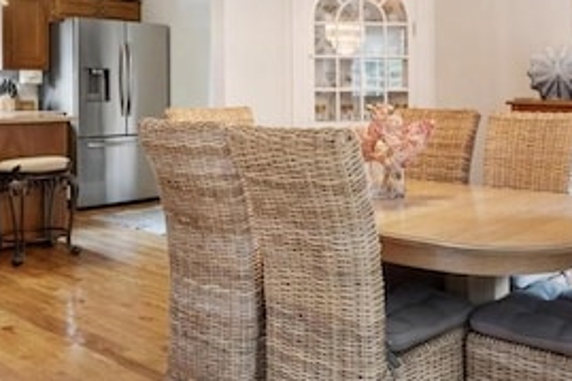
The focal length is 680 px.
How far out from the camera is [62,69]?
6.82m

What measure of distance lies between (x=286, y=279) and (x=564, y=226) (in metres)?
0.81

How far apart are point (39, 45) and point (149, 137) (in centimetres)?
516

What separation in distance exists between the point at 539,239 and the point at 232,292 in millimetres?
926

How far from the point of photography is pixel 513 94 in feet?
13.9

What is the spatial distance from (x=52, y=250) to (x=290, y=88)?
2.09 metres

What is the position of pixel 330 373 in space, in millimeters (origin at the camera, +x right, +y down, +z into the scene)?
(129, 472, 1873)

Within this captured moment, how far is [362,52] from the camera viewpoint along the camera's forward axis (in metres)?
4.63

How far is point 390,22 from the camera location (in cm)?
461

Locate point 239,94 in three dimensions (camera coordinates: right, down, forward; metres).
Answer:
(-0.29, -0.62, 4.46)

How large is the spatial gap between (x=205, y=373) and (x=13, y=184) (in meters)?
3.33

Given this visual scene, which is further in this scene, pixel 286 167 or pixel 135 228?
pixel 135 228

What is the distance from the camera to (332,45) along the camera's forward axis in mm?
4638

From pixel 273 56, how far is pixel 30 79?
3.44m

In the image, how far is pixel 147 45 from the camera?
23.4 feet

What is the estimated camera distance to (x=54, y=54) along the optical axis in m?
6.90

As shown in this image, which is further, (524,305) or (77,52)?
(77,52)

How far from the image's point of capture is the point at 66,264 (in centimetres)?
492

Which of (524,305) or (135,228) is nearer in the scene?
(524,305)

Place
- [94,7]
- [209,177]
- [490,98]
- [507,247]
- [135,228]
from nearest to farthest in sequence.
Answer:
[507,247] < [209,177] < [490,98] < [135,228] < [94,7]

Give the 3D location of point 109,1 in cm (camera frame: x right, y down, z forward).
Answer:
(-182, -201, 743)

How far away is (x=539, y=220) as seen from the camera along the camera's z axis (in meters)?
1.99

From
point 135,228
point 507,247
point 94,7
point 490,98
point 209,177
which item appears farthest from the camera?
point 94,7
